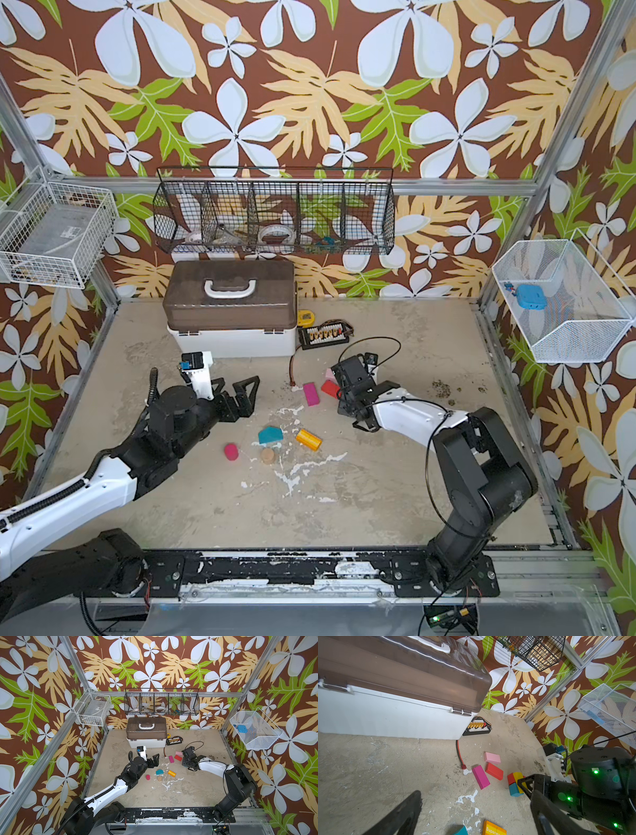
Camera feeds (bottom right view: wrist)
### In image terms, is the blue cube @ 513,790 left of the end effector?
no

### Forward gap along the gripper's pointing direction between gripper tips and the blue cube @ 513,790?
approx. 17.6 centimetres

